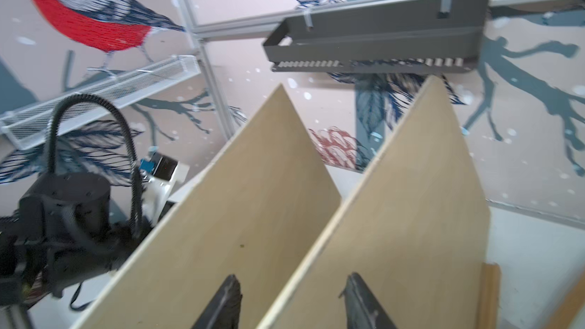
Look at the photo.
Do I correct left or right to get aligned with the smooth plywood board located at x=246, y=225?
Left

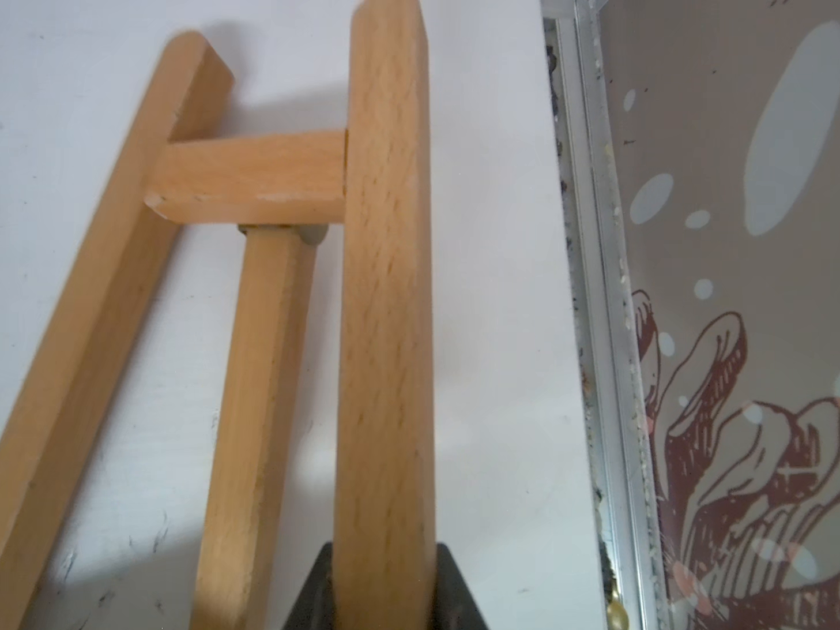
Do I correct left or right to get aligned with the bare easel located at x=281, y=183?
Left

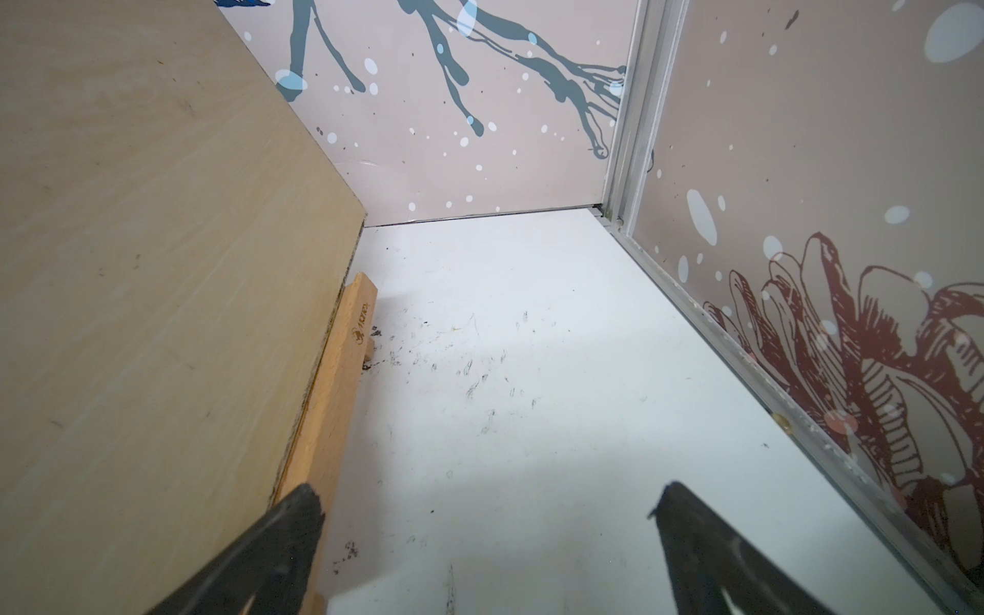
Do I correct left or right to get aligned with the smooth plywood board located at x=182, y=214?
Left

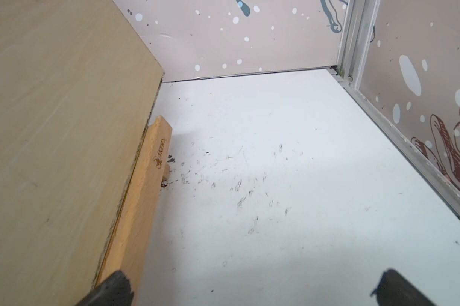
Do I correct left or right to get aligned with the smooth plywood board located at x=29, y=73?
Left

